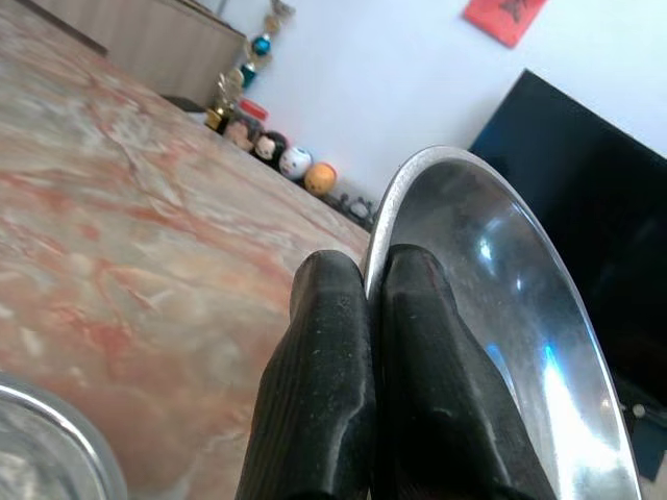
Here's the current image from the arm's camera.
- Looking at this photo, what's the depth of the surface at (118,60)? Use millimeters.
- ~993 mm.
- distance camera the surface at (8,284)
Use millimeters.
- ~274 mm.
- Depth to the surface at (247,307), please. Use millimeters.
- ~398 mm.
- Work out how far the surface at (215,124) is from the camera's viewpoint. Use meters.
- ~1.403 m.
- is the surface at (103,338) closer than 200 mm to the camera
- Nope.
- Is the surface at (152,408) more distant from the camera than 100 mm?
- Yep.
